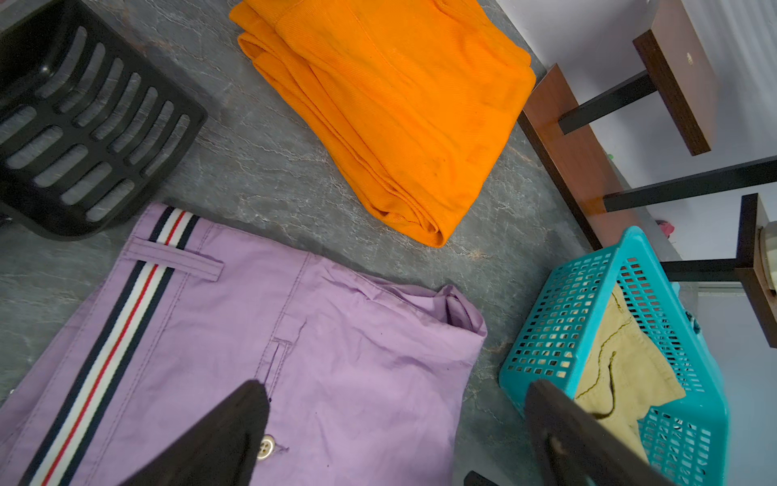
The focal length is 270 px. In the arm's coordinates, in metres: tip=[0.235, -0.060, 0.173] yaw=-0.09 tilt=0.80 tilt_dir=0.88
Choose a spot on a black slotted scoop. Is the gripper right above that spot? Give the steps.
Black slotted scoop: pixel (101, 125)
Going straight down, the gripper lands at: (301, 334)
Offset right in the image ≈ -0.137 m
Offset up in the image ≈ 0.139 m
Image right, in the arm's axes = (cos(yaw), sin(yaw)) = (cos(-0.09), sin(-0.09)) = (0.996, -0.090)
Image up, in the arm's axes = (-sin(yaw), cos(yaw)) = (0.090, 0.996)
Move = offset right * image right + offset up * image up = -0.137 * (0.996, -0.090) + 0.139 * (0.090, 0.996) = (-0.124, 0.151) m
Goal = tip + move = (0.235, -0.060) + (-0.124, 0.151) = (0.111, 0.091) m
Length of the move = sqrt((-0.124)^2 + 0.151^2) = 0.195 m
Lined up (within 0.02 m)? 0.195 >= 0.02, so no
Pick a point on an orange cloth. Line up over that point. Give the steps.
Orange cloth: pixel (408, 83)
Going straight down, the gripper lands at: (301, 334)
Offset right in the image ≈ 0.096 m
Offset up in the image ≈ 0.233 m
Image right, in the arm's axes = (cos(yaw), sin(yaw)) = (cos(-0.09), sin(-0.09)) = (0.996, -0.090)
Image up, in the arm's axes = (-sin(yaw), cos(yaw)) = (0.090, 0.996)
Move = offset right * image right + offset up * image up = 0.096 * (0.996, -0.090) + 0.233 * (0.090, 0.996) = (0.117, 0.223) m
Goal = tip + move = (0.235, -0.060) + (0.117, 0.223) = (0.352, 0.163) m
Length of the move = sqrt(0.117^2 + 0.223^2) = 0.252 m
Already lined up (within 0.02 m)? 0.252 >= 0.02, so no
